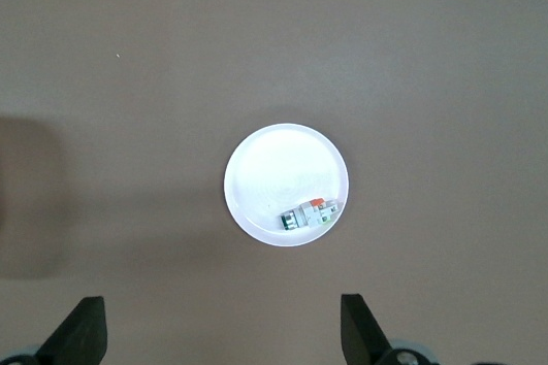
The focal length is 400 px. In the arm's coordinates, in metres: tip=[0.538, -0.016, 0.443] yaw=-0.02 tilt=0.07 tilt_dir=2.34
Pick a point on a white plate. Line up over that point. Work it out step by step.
White plate: pixel (285, 166)
Where the gripper would land: (255, 178)
Error right in the picture ≈ 0.044 m
Error up in the picture ≈ 0.017 m
Picture right, in the arm's axes = (cos(yaw), sin(yaw)) = (cos(-0.02), sin(-0.02)) = (1.000, -0.020)
Picture up, in the arm's axes = (-sin(yaw), cos(yaw)) = (0.020, 1.000)
Move = error right * picture right + error up * picture up = 0.044 * (1.000, -0.020) + 0.017 * (0.020, 1.000) = (0.044, 0.016) m
New position = tip + move = (0.538, -0.016) + (0.044, 0.016) = (0.582, 0.000) m
Distance to move = sqrt(0.044^2 + 0.016^2) = 0.047 m
Already lined up (within 0.02 m)? 0.047 >= 0.02, so no
